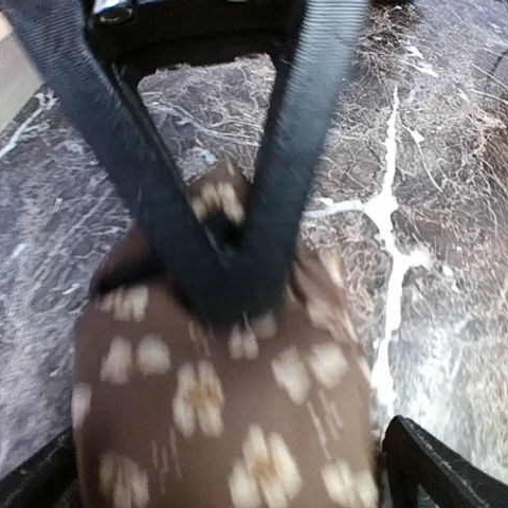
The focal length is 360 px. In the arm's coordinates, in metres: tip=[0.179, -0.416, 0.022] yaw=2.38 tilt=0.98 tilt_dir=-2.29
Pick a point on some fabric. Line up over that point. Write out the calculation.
Fabric: pixel (249, 418)
Spot straight below the gripper: (241, 447)
Error right in the picture: about 0.004 m
Error up in the picture: about 0.003 m
Picture right, in the arm's axes = (cos(yaw), sin(yaw)) = (cos(2.38), sin(2.38)) = (-0.724, 0.690)
Picture up, in the arm's axes = (-sin(yaw), cos(yaw)) = (-0.690, -0.724)
Move = error right * picture right + error up * picture up = 0.004 * (-0.724, 0.690) + 0.003 * (-0.690, -0.724) = (-0.005, 0.001) m
New position = tip + move = (0.179, -0.416) + (-0.005, 0.001) = (0.174, -0.415) m
Length of the move = sqrt((-0.005)^2 + 0.001^2) = 0.005 m
Lined up before moving (within 0.02 m)? 0.005 < 0.02, so yes
